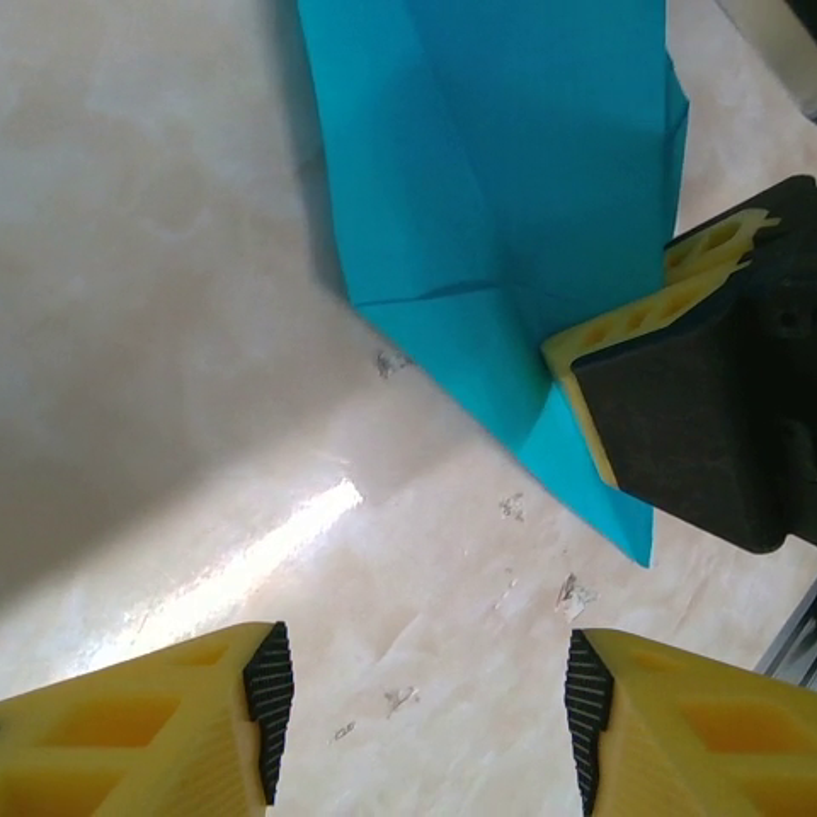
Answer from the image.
Please give the three-axis offset from the jaws to the blue paper at [506, 135]. Use cm. Positive means left and down and forward. Answer: [-1.7, -6.3, 9.0]
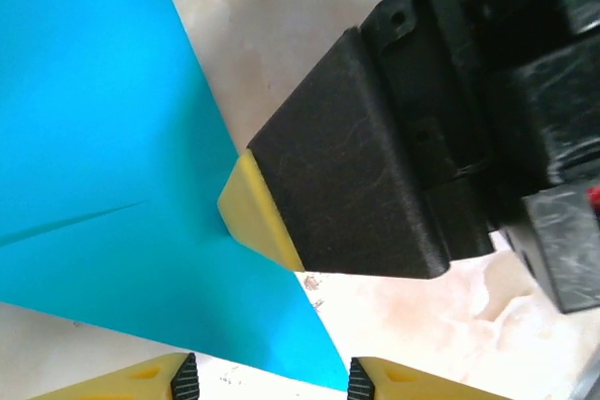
Please give the three-axis offset from the jaws to the blue paper at [94, 151]. Use cm. Positive means left and down and forward. Answer: [5.8, -3.9, 5.6]
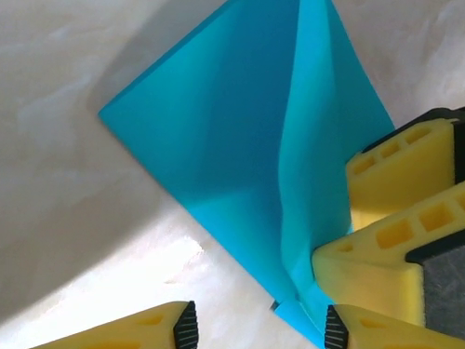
Please give the three-axis offset from the jaws to the thin turquoise-blue paper sheet at [247, 121]. Use cm. Positive means left and down and forward. Answer: [0.5, -3.8, 5.0]
